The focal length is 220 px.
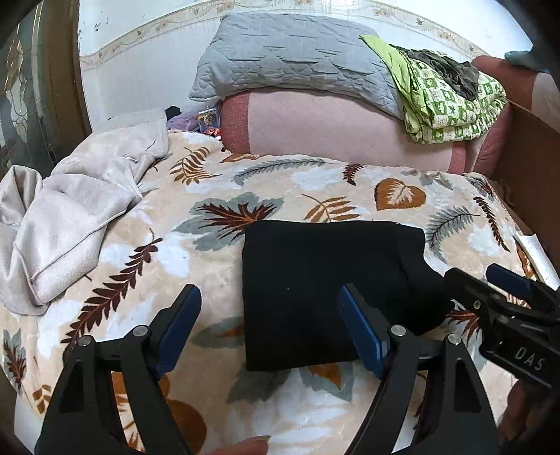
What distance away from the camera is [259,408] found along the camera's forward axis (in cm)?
13.2

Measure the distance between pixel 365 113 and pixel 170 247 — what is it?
1.808 ft

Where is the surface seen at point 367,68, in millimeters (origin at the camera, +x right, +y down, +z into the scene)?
(250, -408, 392)

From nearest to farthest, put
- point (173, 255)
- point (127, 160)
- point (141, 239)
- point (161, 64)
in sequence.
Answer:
point (173, 255) → point (141, 239) → point (127, 160) → point (161, 64)

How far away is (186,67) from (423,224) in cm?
98.2

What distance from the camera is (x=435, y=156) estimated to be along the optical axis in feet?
1.546

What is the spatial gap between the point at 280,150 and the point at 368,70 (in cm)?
33.4

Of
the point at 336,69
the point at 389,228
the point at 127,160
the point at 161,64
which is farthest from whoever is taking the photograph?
the point at 161,64

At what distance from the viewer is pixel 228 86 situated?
497 millimetres

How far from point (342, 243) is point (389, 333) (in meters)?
0.140

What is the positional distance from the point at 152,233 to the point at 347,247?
27.3cm

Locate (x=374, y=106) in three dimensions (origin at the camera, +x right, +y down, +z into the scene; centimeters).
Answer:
(28.4, -33.0, 46.3)

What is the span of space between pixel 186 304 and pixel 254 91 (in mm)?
593

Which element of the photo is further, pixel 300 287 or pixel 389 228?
pixel 389 228

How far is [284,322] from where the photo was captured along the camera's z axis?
15.4cm

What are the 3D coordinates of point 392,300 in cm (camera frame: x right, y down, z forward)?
(10.9, 6.3, 16.1)

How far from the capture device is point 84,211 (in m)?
0.223

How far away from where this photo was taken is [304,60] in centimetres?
41.5

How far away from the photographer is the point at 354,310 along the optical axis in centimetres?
9.1

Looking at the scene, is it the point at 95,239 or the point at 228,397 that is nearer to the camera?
the point at 228,397

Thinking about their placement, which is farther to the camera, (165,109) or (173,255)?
(165,109)

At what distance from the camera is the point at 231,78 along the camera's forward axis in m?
0.472

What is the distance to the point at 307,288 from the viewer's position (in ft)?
0.566
